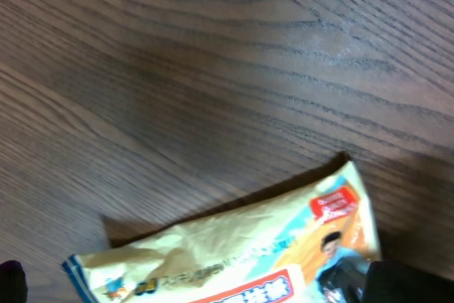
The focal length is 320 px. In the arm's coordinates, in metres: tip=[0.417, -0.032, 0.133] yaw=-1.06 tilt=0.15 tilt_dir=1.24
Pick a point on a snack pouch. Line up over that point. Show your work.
Snack pouch: at (217, 282)
Where the gripper would land: (207, 147)
Error right in the image ≈ 0.011 m
Error up in the image ≈ -0.092 m
Image right, in the arm's axes = (cos(yaw), sin(yaw)) = (cos(-1.06), sin(-1.06)) = (0.489, -0.872)
Image up, in the arm's axes = (-sin(yaw), cos(yaw)) = (0.872, 0.489)
Move = error right * image right + error up * image up = 0.011 * (0.489, -0.872) + (-0.092) * (0.872, 0.489) = (-0.075, -0.055) m
New position = tip + move = (0.417, -0.032) + (-0.075, -0.055) = (0.342, -0.087) m
Distance to move = sqrt((-0.075)^2 + (-0.055)^2) = 0.093 m
Lined up already (within 0.02 m)? 0.093 >= 0.02, so no
